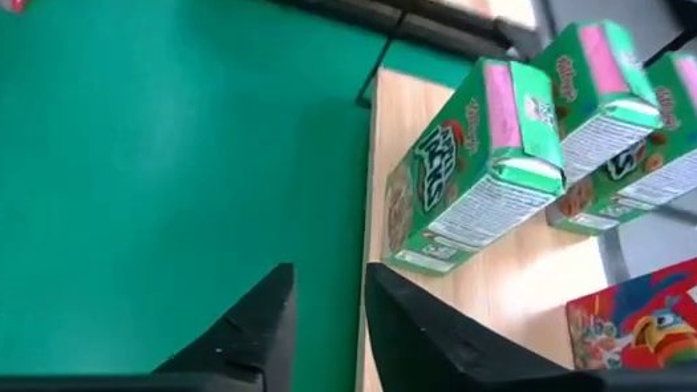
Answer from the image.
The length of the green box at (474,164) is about 13.1 centimeters.
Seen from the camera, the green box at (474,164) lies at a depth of 20.2 centimeters.
